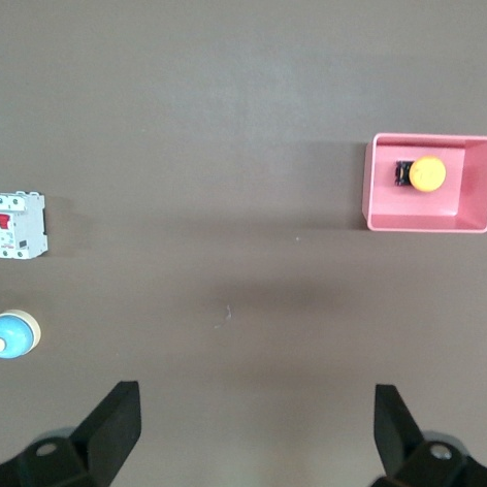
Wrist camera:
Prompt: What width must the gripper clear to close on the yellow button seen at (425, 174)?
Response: I'd estimate 39 mm.

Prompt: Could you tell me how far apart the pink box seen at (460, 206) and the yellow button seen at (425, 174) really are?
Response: That's roughly 120 mm.

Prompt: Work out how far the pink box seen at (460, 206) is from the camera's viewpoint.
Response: The pink box seen at (460, 206) sits about 523 mm away.

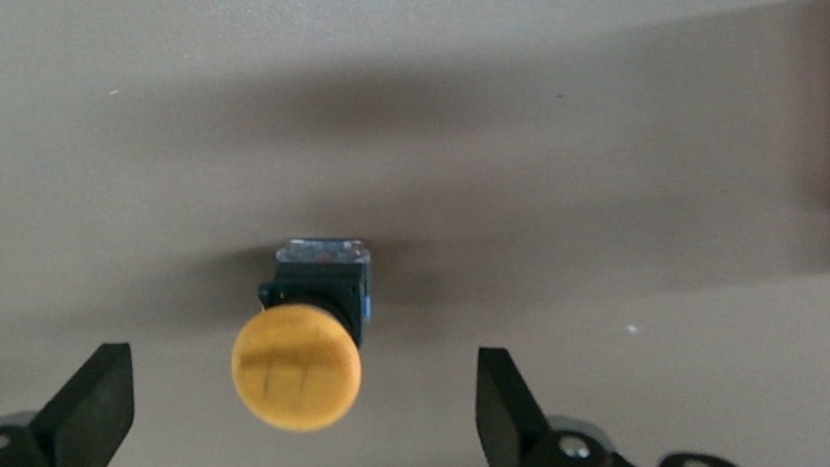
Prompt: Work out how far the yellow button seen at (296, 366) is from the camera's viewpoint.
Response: The yellow button seen at (296, 366) sits about 171 mm away.

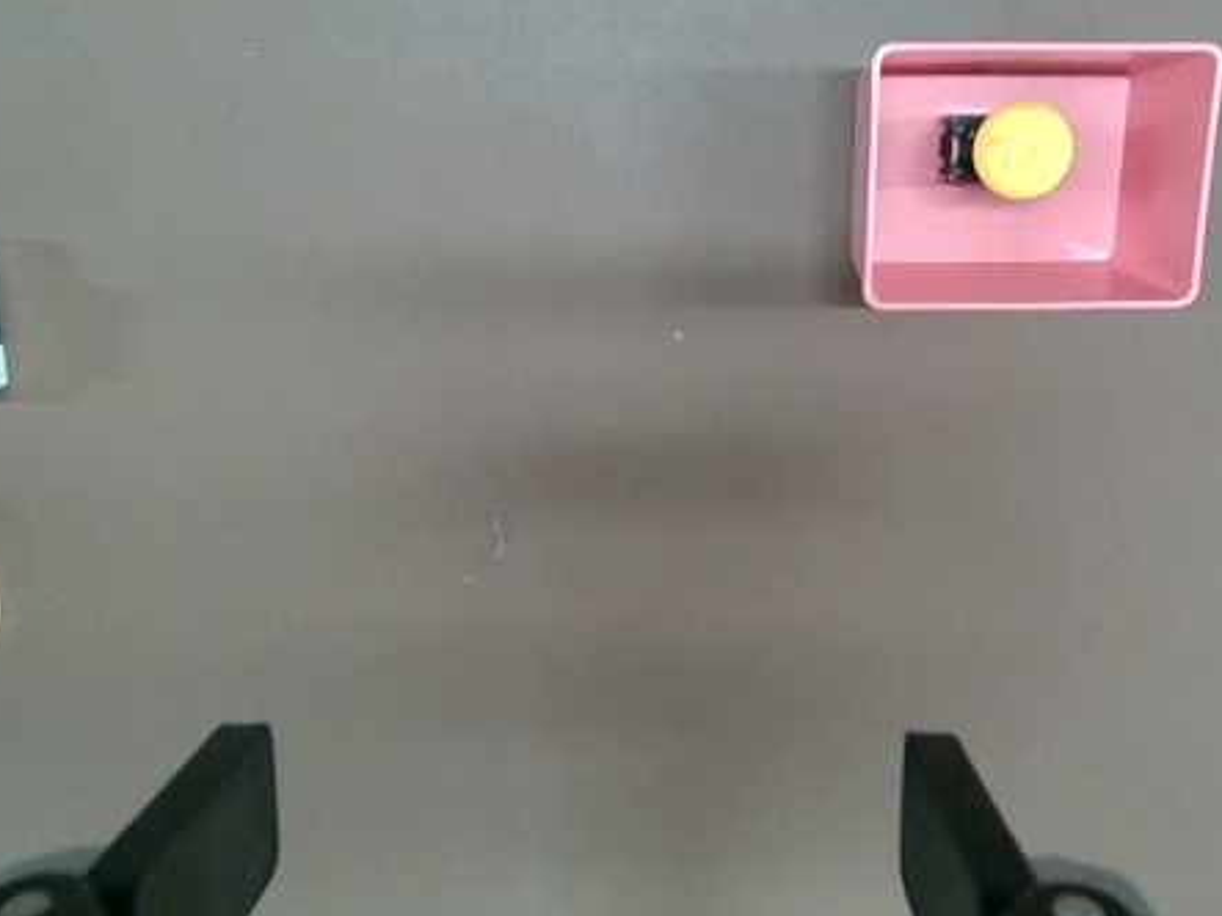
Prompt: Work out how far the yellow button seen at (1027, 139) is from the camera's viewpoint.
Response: The yellow button seen at (1027, 139) sits about 423 mm away.

